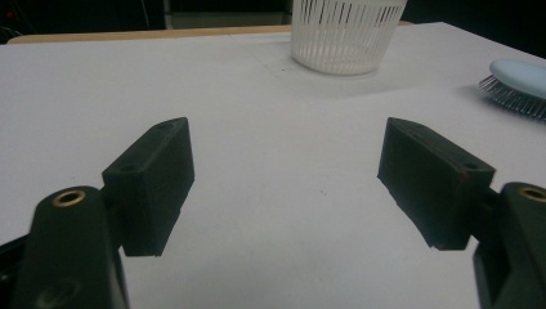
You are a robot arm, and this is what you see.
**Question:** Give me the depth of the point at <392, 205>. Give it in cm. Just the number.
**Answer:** 19.0

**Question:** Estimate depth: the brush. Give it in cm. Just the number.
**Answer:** 32.6

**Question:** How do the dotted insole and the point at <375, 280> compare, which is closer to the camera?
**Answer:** not in this picture

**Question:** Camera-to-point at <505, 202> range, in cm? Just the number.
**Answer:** 6.7

